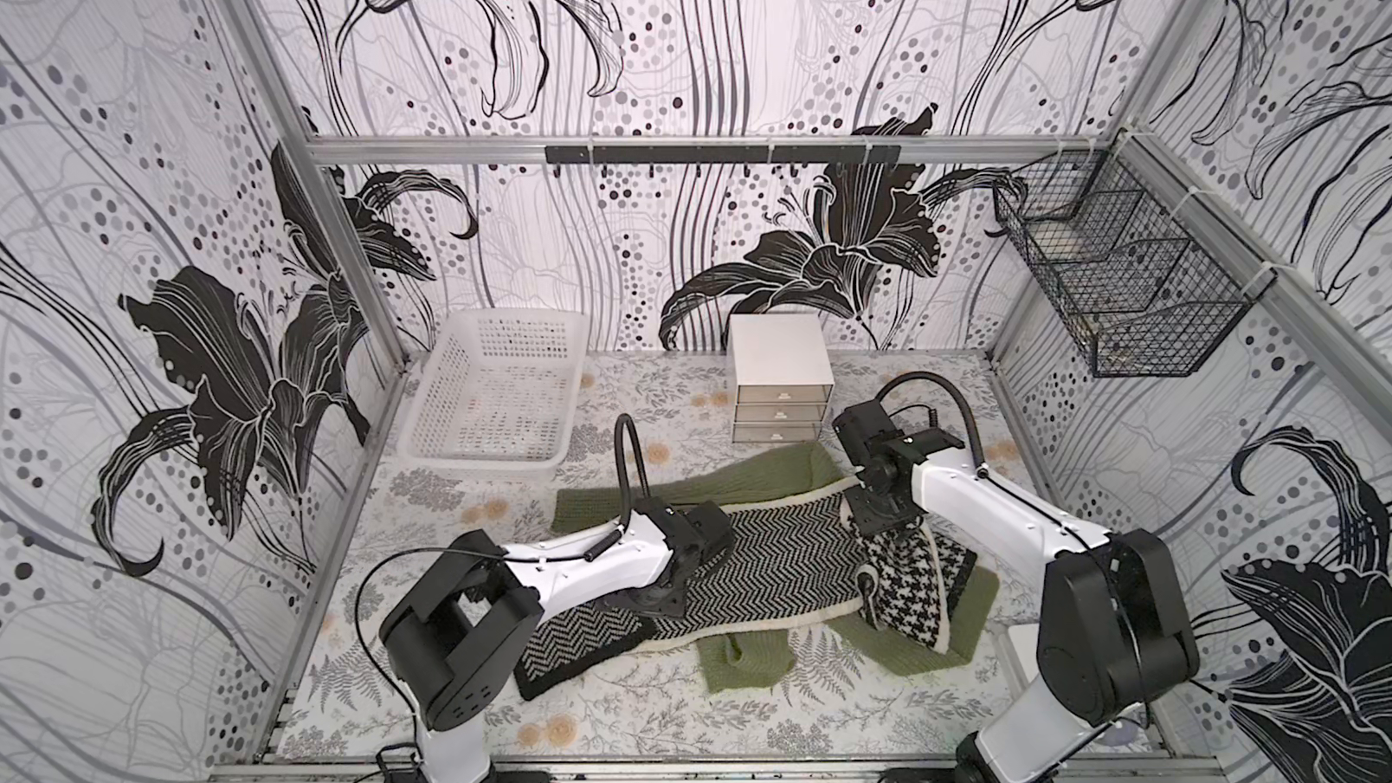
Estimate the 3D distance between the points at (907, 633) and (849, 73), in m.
0.763
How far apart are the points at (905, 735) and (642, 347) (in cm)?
79.0
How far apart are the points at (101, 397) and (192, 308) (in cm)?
15.7
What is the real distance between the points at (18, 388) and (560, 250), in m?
0.722
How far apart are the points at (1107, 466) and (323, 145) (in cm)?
128.5
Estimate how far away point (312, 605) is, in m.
0.971
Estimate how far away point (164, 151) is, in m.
0.690
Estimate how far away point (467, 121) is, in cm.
92.1
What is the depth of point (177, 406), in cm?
71.8
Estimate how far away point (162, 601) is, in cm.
70.7
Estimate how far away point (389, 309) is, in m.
1.178
